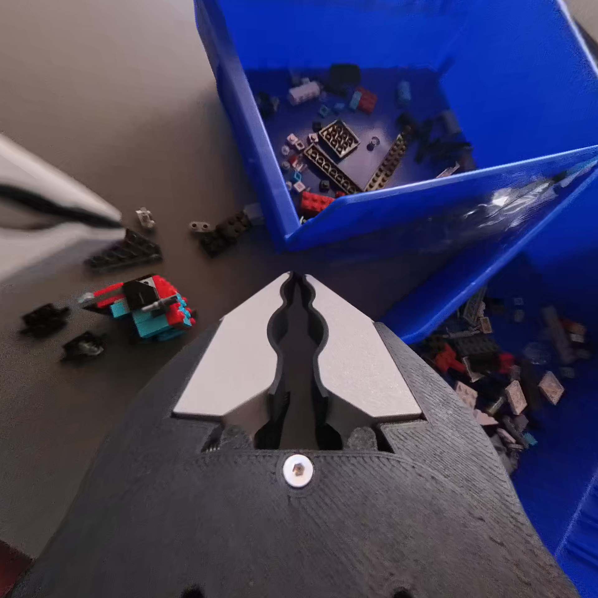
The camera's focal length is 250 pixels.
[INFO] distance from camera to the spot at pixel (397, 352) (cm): 8.4
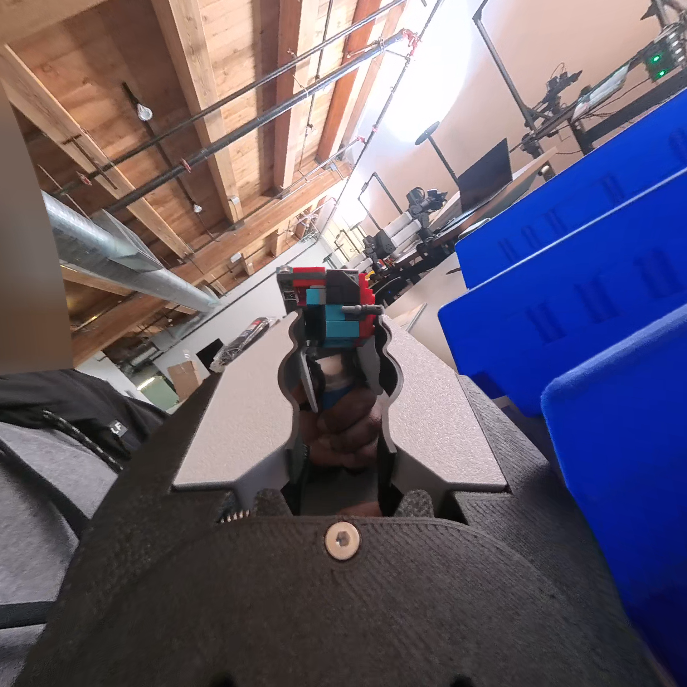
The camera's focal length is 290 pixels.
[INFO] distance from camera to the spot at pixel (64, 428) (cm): 23.3
